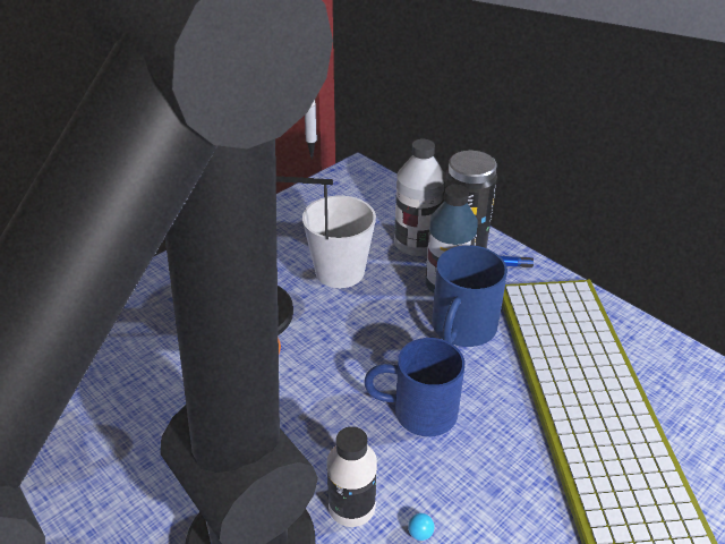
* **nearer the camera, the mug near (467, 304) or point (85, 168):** point (85, 168)
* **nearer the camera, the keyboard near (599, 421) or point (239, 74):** point (239, 74)
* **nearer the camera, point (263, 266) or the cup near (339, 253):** point (263, 266)
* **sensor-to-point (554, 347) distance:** 94.8 centimeters
